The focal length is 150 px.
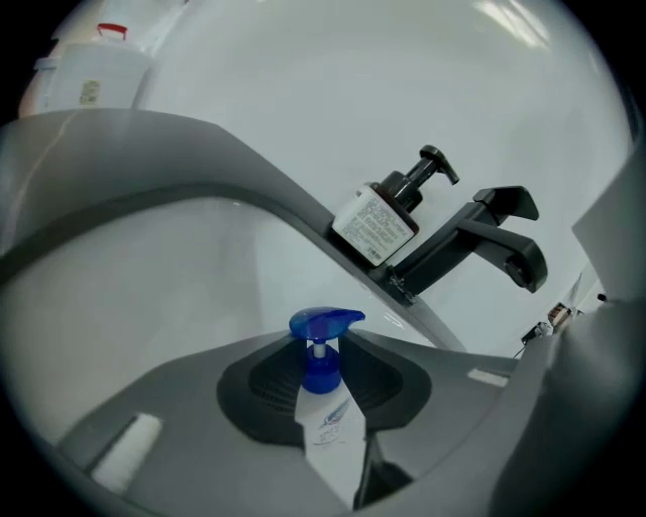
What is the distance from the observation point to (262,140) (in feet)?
0.640

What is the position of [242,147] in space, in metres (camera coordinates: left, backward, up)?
(0.121, -0.183, 0.162)

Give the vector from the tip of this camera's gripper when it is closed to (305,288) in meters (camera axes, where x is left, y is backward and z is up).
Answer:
(0.027, -0.043, 0.021)

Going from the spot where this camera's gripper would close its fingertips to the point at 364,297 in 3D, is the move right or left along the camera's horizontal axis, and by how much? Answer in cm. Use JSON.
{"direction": "right", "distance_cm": 3.6}

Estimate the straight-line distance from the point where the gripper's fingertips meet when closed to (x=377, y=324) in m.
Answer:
0.083

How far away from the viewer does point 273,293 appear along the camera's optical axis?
15.4 centimetres

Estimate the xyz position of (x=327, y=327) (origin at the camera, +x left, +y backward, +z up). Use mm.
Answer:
(-2, -95, -47)

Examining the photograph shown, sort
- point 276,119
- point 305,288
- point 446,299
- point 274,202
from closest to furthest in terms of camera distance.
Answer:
point 274,202, point 305,288, point 276,119, point 446,299

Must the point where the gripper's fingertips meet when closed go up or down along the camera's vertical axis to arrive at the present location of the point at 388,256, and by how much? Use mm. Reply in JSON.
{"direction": "up", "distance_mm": 53}

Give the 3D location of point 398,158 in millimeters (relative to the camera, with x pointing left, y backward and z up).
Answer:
(-105, -181, 139)

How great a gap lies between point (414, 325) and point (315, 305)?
0.132 meters

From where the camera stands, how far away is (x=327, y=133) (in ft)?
0.594

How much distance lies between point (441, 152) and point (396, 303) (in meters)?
0.170

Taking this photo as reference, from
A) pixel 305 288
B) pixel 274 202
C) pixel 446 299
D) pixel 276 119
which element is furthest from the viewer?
pixel 446 299

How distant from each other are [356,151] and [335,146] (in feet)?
0.101

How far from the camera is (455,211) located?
19.5 cm

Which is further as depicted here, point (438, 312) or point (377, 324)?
point (438, 312)

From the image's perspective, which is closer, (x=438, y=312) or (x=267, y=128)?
(x=267, y=128)

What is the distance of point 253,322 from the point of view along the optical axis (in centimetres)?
15.5

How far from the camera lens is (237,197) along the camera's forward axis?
113 mm

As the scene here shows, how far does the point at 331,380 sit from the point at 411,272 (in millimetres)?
154

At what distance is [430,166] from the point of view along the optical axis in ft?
0.409

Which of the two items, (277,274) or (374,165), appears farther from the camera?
(374,165)

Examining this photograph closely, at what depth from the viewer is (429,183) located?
0.187 metres

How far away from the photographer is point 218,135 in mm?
162

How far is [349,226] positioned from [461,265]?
10.04 inches

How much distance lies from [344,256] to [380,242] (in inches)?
1.53
